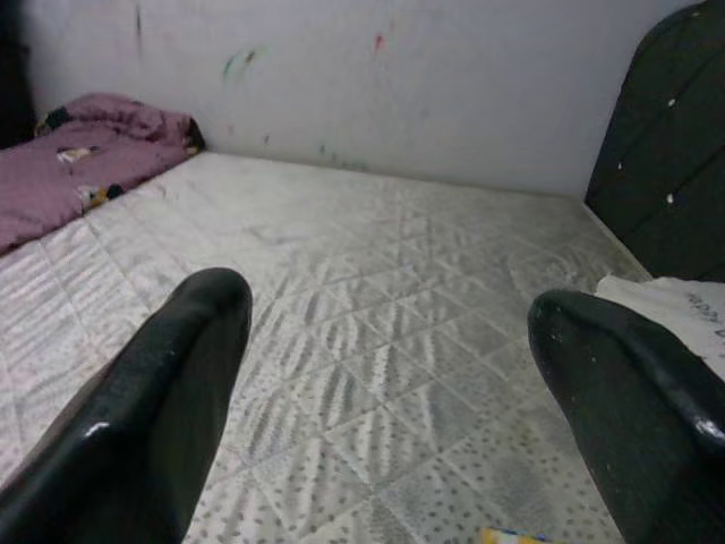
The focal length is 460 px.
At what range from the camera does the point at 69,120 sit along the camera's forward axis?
1.49 metres

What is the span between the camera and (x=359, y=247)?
3.425 ft

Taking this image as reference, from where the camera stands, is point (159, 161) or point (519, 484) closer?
point (519, 484)

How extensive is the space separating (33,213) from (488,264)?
3.277 ft

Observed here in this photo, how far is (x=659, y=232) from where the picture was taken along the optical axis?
1.05m

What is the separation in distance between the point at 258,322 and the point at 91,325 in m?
0.26

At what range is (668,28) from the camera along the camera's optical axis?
1158 millimetres

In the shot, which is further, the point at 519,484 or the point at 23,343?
the point at 23,343

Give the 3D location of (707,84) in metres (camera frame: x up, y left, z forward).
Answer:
(0.389, -0.714, 0.957)

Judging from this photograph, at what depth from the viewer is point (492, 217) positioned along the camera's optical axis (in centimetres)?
129.5

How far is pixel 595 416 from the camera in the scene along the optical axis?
81 mm

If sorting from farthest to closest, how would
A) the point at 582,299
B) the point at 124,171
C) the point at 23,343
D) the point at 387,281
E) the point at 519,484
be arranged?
the point at 124,171 > the point at 387,281 > the point at 23,343 > the point at 519,484 > the point at 582,299

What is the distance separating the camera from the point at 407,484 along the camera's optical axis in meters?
0.53

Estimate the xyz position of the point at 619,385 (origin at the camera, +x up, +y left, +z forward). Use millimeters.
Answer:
(-19, -41, 74)

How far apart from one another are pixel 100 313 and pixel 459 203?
97.5 cm

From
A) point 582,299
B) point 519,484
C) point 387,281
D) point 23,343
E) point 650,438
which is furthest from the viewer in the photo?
point 387,281

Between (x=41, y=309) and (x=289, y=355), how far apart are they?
0.42 m

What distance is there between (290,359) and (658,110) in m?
1.07

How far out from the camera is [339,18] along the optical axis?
1353mm

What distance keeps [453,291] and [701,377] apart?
868mm

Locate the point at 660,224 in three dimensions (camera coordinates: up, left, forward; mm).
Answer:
(105, -677, 1046)

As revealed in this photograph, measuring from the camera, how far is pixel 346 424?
0.60 m

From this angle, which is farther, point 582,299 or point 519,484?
point 519,484
